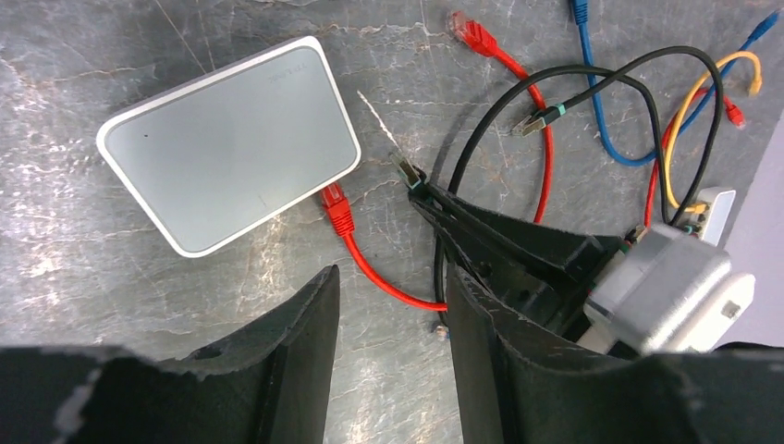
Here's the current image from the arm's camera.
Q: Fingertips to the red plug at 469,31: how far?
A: Approximately 7.0 in
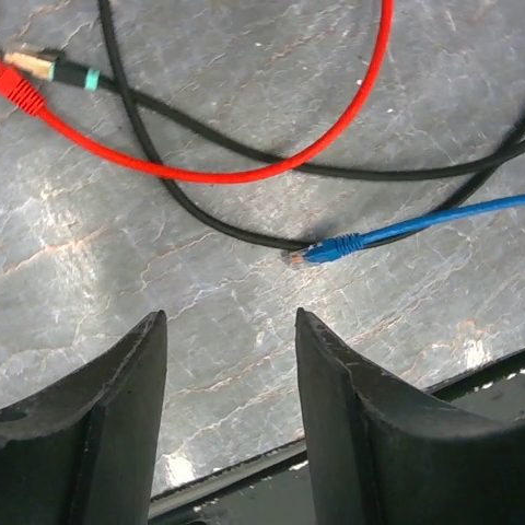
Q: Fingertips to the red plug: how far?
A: Approximately 6.5 in
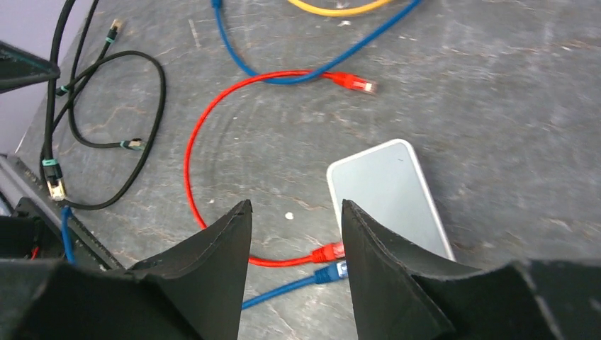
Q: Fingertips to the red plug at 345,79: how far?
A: Approximately 6.8 in
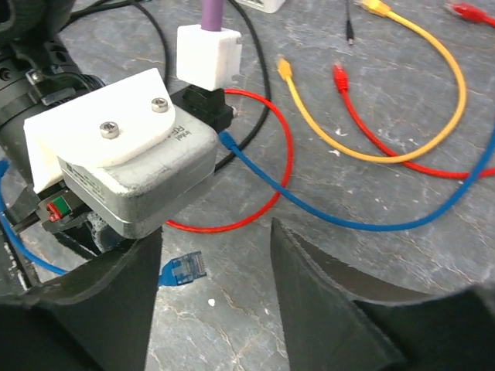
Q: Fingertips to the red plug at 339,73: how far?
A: Approximately 12.0 in
